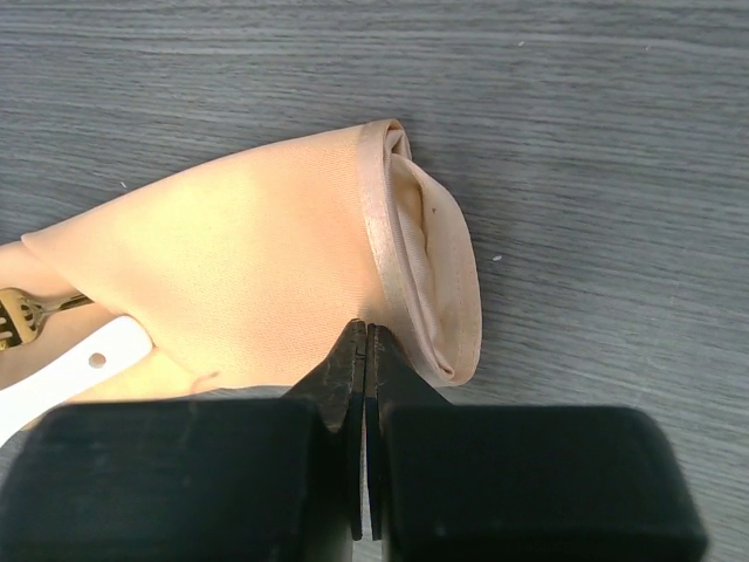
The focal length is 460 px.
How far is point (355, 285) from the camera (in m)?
0.146
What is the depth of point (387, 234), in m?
0.128
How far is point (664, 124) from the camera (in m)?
0.128
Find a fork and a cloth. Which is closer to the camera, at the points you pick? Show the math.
Fork: at (25, 315), depth: about 20.5 cm
Cloth: at (246, 256), depth: about 15.9 cm
Comparison: 15.9 < 20.5
Answer: cloth
